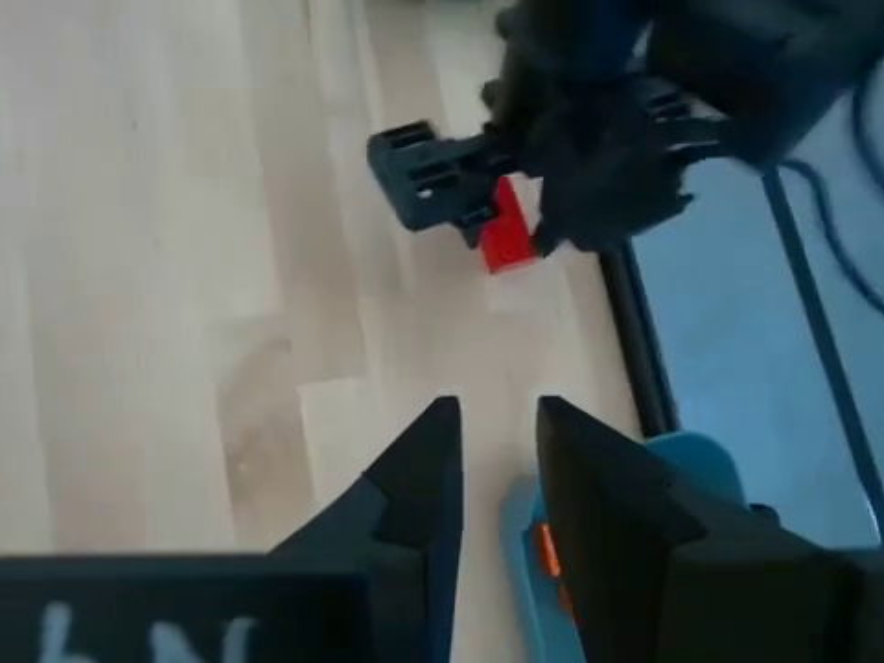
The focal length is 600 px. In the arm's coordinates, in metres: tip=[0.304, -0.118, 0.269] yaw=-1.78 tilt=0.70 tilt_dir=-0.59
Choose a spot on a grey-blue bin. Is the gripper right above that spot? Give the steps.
Grey-blue bin: pixel (700, 459)
Spot straight below the gripper: (315, 483)
Offset right in the picture ≈ 0.234 m
Offset up in the picture ≈ 0.016 m
Picture right, in the arm's axes = (cos(yaw), sin(yaw)) = (cos(-1.78), sin(-1.78)) = (-0.208, -0.978)
Picture up, in the arm's axes = (-sin(yaw), cos(yaw)) = (0.978, -0.208)
Move = offset right * picture right + offset up * picture up = 0.234 * (-0.208, -0.978) + 0.016 * (0.978, -0.208) = (-0.033, -0.232) m
Goal = tip + move = (0.304, -0.118) + (-0.033, -0.232) = (0.271, -0.350) m
Distance to move = sqrt((-0.033)^2 + (-0.232)^2) = 0.234 m
Lined up (within 0.02 m)? 0.234 >= 0.02, so no
